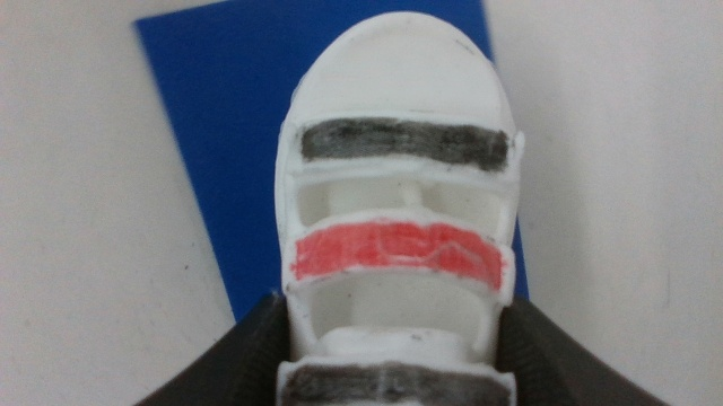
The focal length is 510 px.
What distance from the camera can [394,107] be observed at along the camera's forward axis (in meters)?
0.095

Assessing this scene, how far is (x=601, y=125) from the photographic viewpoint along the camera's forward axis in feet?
0.596

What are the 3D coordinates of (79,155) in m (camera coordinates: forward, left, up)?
(0.140, 0.075, 0.014)

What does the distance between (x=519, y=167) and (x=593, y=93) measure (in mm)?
40

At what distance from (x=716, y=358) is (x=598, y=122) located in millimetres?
126

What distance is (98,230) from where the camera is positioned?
0.475 feet

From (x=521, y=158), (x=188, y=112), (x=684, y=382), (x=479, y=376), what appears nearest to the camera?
(x=479, y=376)

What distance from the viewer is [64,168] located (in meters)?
0.139

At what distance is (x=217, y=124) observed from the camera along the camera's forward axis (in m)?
0.147

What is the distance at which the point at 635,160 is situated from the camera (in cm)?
18.8

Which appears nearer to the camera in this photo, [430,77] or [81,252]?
[430,77]

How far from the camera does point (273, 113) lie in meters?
0.150

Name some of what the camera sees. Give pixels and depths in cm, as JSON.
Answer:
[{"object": "small white sneaker", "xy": [395, 203], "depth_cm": 9.5}]

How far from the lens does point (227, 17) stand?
14.2cm

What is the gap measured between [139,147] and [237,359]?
80mm

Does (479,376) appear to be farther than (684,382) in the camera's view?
No

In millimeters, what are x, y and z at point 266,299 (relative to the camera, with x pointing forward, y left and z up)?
(116, 20, -21)
